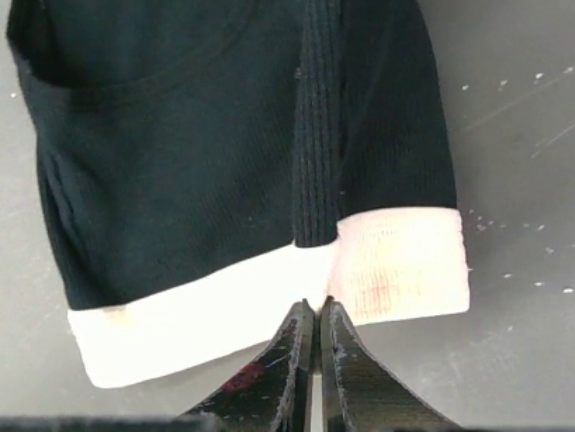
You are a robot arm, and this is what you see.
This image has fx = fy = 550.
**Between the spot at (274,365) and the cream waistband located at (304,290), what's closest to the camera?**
The spot at (274,365).

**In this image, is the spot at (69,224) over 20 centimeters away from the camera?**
Yes.

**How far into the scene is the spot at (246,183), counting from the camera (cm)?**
23.0 centimeters.

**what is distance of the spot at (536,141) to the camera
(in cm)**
21.0 centimeters.

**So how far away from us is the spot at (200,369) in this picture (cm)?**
25.3 centimeters.

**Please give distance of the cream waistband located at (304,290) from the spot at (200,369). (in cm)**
13.1 centimeters.

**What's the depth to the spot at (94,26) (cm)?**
24.0 centimeters.

